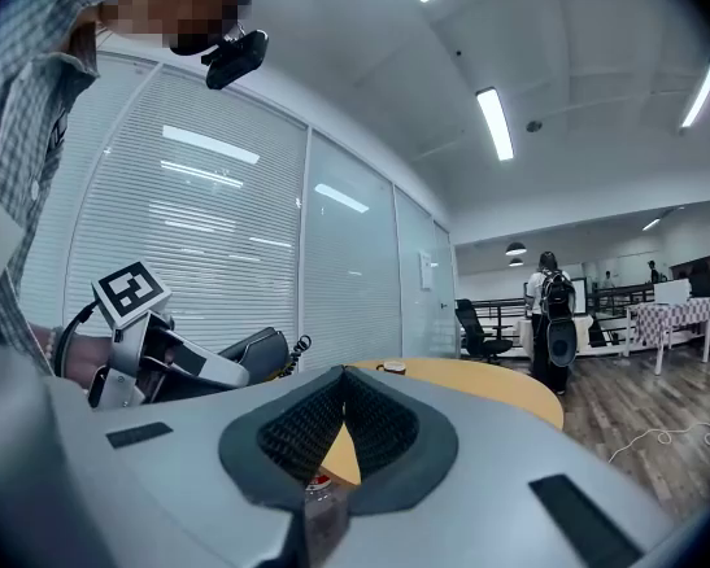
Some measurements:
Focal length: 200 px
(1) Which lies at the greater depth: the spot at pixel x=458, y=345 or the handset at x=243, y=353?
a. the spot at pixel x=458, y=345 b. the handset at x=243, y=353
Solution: a. the spot at pixel x=458, y=345
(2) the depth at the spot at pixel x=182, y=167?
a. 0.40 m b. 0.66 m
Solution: b. 0.66 m
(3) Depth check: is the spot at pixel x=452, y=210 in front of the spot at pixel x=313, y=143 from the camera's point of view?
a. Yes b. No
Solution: b. No
